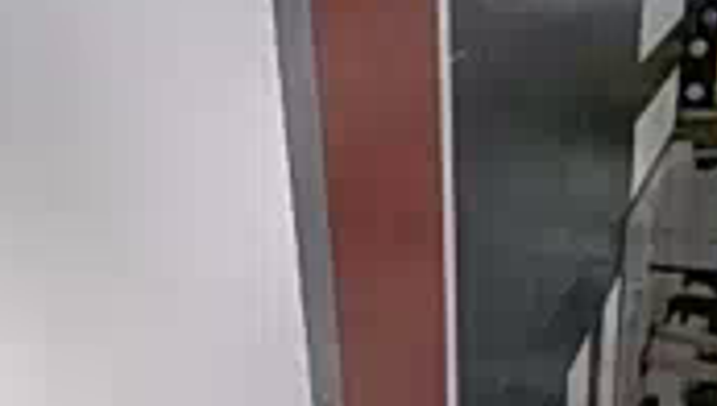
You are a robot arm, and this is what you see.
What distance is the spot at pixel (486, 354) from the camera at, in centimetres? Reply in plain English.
Seen from the camera, the spot at pixel (486, 354) lies at a depth of 355.0 cm.
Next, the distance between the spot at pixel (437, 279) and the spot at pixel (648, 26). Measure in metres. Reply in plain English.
Between the spot at pixel (437, 279) and the spot at pixel (648, 26), the distance is 3.616 m.
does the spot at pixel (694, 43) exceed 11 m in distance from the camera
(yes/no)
no
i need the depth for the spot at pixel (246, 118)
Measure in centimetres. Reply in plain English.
From where the picture was taken, the spot at pixel (246, 118) is about 37.7 cm away.
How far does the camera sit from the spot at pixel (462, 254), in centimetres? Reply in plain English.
In this image, the depth of the spot at pixel (462, 254) is roughly 319.2 cm.
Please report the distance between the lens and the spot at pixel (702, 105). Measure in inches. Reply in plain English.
The spot at pixel (702, 105) sits 304.4 in from the camera.
